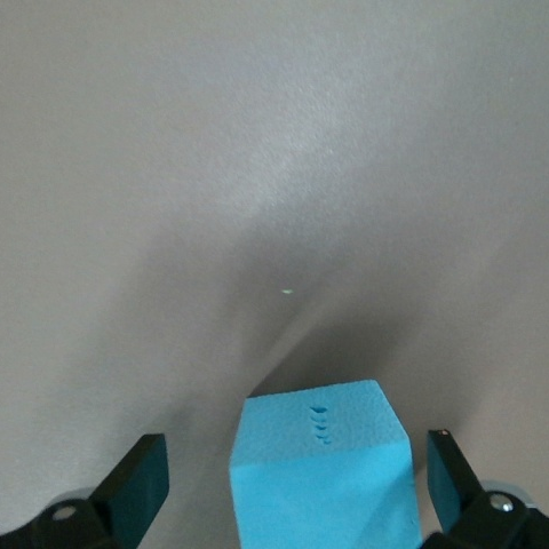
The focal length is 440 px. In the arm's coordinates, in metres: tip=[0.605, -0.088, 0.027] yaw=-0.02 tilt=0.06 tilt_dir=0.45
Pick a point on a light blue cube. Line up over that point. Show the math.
Light blue cube: pixel (319, 463)
Where the gripper would land: (298, 437)
Offset right in the image: about 0.007 m
Offset up in the image: about 0.002 m
Image right, in the arm's axes = (cos(yaw), sin(yaw)) = (cos(-0.02), sin(-0.02)) = (1.000, -0.020)
Image up, in the arm's axes = (-sin(yaw), cos(yaw)) = (0.020, 1.000)
Move = offset right * image right + offset up * image up = 0.007 * (1.000, -0.020) + 0.002 * (0.020, 1.000) = (0.007, 0.002) m
Target = tip + move = (0.605, -0.088) + (0.007, 0.002) = (0.612, -0.086) m
Distance to move = sqrt(0.007^2 + 0.002^2) = 0.007 m
Lined up to begin with (within 0.02 m)? 0.007 < 0.02, so yes
